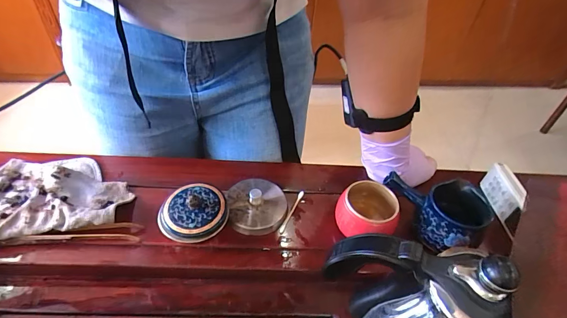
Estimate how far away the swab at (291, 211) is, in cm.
44.0
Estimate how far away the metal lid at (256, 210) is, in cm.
43.5
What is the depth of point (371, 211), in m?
0.384
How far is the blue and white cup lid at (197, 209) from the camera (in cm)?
39.3
